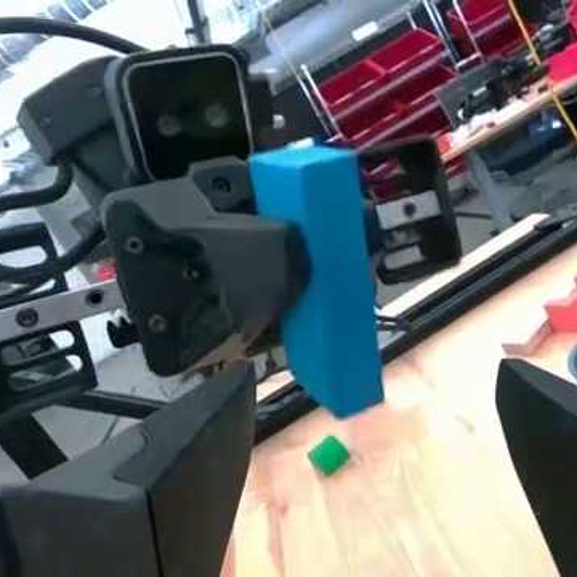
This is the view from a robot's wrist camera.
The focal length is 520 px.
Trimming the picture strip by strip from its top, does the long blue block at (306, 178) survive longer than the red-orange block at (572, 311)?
no
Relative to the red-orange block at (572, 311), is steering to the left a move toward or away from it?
away from
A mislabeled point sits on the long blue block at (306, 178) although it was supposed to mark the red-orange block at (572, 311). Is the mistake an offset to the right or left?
left
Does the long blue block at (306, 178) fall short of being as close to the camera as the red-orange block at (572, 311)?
no
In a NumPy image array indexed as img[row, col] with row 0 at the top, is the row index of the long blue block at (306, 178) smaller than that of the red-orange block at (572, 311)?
yes
